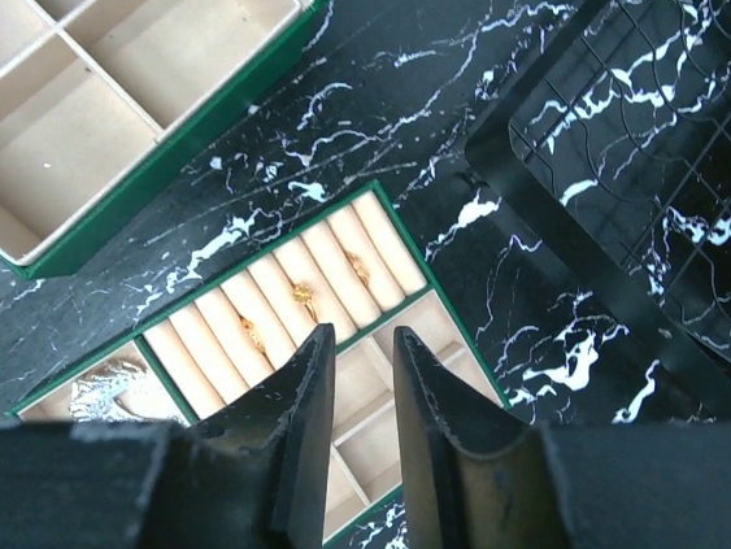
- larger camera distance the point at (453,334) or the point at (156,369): point at (453,334)
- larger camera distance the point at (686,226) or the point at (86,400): point at (686,226)
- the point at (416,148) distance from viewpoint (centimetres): 30
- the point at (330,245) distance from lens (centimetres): 27
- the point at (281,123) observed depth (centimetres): 29
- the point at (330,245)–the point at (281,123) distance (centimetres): 8
